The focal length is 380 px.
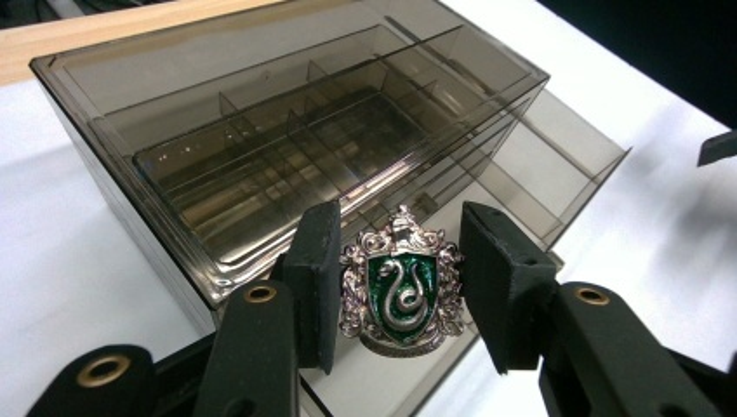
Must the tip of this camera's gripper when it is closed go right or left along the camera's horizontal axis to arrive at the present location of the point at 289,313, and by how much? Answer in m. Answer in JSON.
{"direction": "left", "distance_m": 0.023}

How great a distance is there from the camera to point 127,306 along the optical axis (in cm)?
20.5

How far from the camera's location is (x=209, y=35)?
0.646ft

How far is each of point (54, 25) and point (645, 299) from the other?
520 mm

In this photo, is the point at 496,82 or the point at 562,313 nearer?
the point at 562,313

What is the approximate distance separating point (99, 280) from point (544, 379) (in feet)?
0.754

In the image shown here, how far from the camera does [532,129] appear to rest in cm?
25.4

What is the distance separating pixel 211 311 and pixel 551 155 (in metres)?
0.231

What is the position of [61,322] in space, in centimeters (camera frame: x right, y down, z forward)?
(-15.9, 5.9, 19.4)

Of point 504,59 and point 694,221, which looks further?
point 694,221

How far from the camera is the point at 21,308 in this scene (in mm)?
193

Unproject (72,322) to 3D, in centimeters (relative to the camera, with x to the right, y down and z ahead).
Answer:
(-15.5, 5.9, 19.5)

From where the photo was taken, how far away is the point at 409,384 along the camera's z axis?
0.219 metres

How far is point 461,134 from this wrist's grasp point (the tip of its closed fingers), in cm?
8.7

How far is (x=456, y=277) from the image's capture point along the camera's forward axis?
0.293ft

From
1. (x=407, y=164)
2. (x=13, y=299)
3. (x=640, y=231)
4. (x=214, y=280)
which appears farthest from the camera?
(x=640, y=231)

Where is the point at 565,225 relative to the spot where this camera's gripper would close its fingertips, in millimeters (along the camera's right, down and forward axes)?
(83, 0, 63)

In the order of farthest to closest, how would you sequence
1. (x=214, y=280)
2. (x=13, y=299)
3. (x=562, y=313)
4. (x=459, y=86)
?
(x=459, y=86)
(x=13, y=299)
(x=214, y=280)
(x=562, y=313)

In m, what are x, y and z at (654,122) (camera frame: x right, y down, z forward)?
(0.336, -0.102, 0.440)

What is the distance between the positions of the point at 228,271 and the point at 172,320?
11.8 cm

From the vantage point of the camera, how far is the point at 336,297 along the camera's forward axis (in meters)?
0.085

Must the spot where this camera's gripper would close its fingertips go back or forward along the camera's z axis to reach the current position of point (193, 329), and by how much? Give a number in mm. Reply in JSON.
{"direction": "forward", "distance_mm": 93}

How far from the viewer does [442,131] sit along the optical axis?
179 millimetres

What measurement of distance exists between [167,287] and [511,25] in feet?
1.628

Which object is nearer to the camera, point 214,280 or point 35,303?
point 214,280

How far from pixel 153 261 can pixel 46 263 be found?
0.066 m

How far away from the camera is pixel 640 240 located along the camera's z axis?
328 mm
